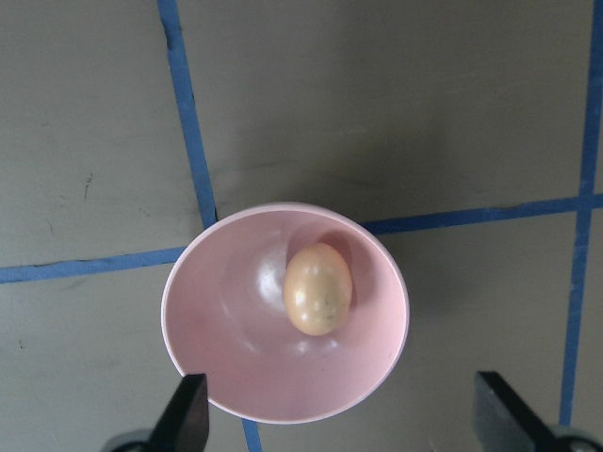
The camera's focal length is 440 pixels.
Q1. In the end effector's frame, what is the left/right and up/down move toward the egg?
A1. 5 mm to the left, 14 mm up

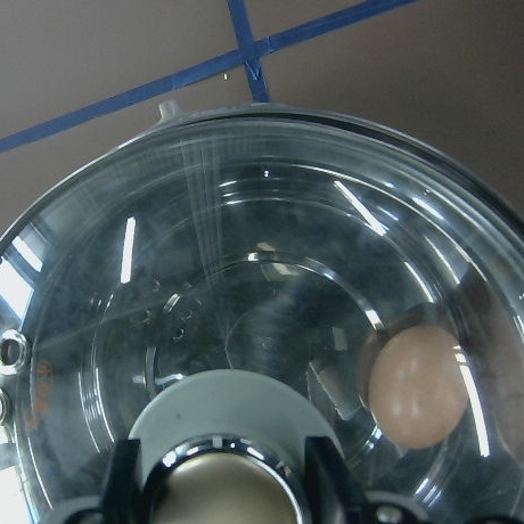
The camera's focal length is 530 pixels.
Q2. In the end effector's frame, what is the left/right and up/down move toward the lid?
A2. 36 mm to the right, 55 mm up

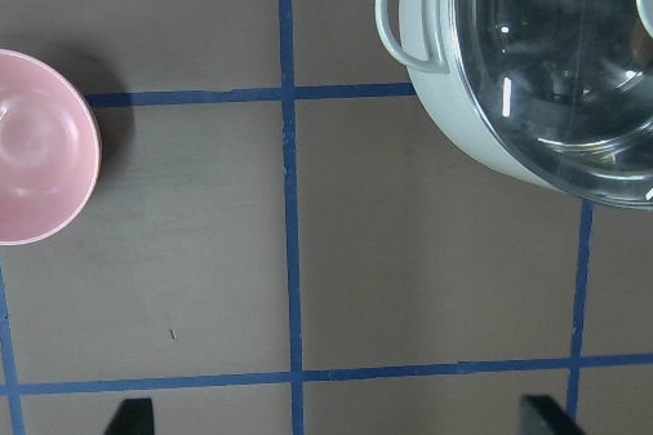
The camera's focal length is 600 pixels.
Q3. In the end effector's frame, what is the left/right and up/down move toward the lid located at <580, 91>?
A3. 192 mm to the right, 104 mm up

